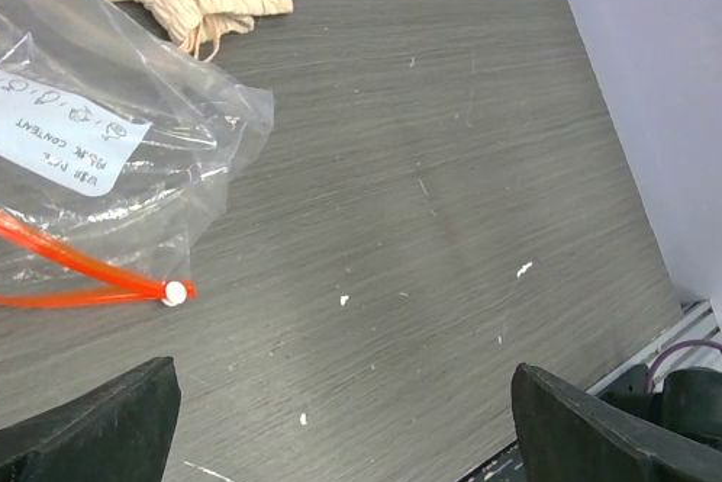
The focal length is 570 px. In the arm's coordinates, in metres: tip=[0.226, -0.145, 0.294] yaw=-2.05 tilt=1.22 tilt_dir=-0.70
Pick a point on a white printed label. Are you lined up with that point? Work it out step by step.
White printed label: at (48, 129)
Going straight down, the gripper lands at: (131, 425)
Gap right in the picture: about -0.078 m
Gap up in the picture: about 0.143 m
Picture right, in the arm's axes = (cos(yaw), sin(yaw)) = (cos(-2.05), sin(-2.05)) = (-0.461, -0.887)
Picture up, in the arm's axes = (-sin(yaw), cos(yaw)) = (0.887, -0.461)
Move = gap right * picture right + gap up * picture up = -0.078 * (-0.461, -0.887) + 0.143 * (0.887, -0.461) = (0.163, 0.003) m
New position = tip + move = (0.226, -0.145) + (0.163, 0.003) = (0.389, -0.142) m
Length of the move = sqrt(0.163^2 + 0.003^2) = 0.163 m
Lined up (within 0.02 m)? 0.163 >= 0.02, so no
